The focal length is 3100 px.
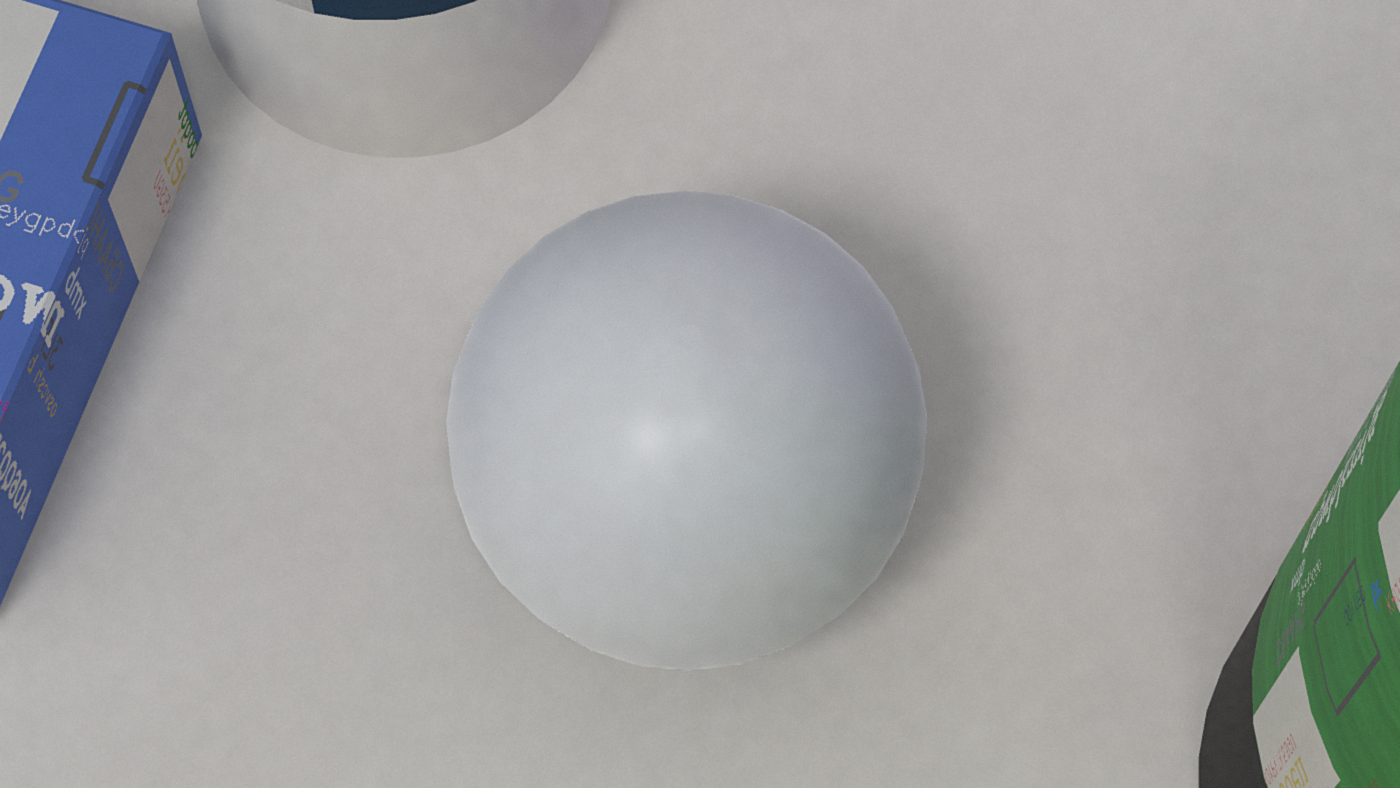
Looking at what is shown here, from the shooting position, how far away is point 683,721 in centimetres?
40.6

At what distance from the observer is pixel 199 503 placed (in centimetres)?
41.6

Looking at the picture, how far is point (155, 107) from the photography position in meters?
0.411

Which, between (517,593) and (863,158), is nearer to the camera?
(517,593)

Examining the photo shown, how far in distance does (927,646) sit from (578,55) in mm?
97

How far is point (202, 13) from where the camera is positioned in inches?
16.99

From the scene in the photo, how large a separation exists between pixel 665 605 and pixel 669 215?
0.154ft

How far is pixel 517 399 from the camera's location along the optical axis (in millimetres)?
366

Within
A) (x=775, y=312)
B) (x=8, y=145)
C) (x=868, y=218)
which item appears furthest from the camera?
(x=868, y=218)

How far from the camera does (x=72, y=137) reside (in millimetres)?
401

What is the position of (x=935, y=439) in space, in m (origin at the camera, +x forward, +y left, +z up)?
(0.421, -0.032, -0.006)

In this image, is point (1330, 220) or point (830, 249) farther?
point (1330, 220)

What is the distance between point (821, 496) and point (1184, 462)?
76mm

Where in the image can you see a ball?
(686,430)

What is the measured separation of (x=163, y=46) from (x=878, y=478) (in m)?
0.113

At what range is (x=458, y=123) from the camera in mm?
429

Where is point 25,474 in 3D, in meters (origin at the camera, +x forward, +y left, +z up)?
(0.403, 0.088, -0.010)

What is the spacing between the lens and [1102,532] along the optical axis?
1.365 feet
